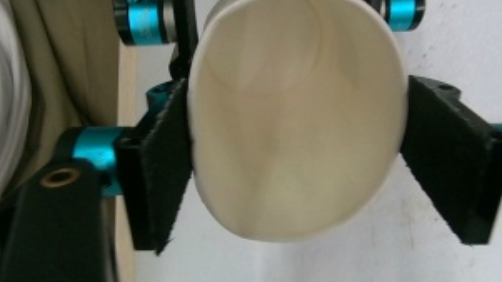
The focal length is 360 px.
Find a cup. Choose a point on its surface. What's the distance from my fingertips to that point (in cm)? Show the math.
Where the fingertips would meet: at (298, 144), depth: about 11.2 cm
Cup: at (297, 95), depth: about 14.1 cm
Forward = object depth - fingertip depth = 14.1 - 11.2 = 2.9 cm
Right of the fingertips: about 0.2 cm
Down from the fingertips: about -1.7 cm
Straight-line distance = sqrt(forward^2 + right^2 + down^2) = sqrt(2.9^2 + 0.2^2 + (-1.7)^2) = 3.4 cm
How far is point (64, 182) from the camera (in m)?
0.07
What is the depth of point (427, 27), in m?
0.25
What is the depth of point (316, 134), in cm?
12.6
